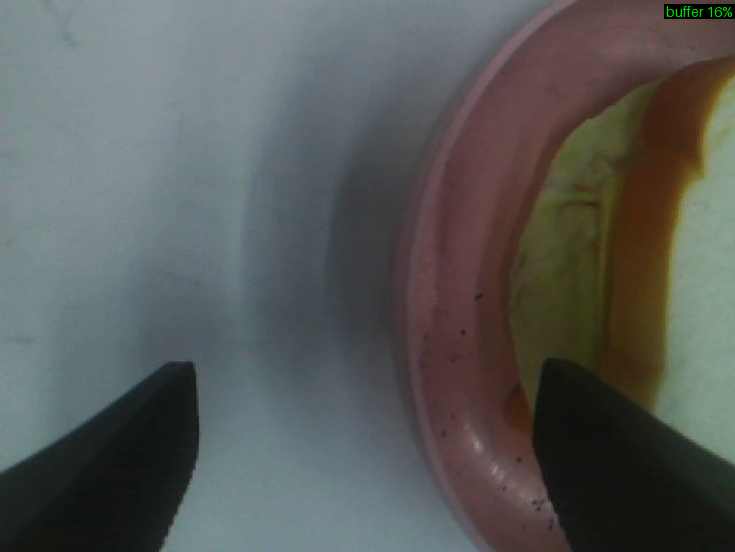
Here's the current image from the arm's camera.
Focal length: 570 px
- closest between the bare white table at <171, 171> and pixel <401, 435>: The bare white table at <171, 171>.
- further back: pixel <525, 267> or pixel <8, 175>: Pixel <525, 267>.
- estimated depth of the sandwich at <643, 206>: 0.16 metres.
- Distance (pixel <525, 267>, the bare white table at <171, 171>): 0.11 metres.
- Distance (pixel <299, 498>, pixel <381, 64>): 0.14 metres.
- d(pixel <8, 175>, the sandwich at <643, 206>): 0.17 metres.
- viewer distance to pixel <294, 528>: 0.18 metres.
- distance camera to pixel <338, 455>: 0.18 metres.
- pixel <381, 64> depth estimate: 0.18 metres.
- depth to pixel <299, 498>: 0.18 metres.
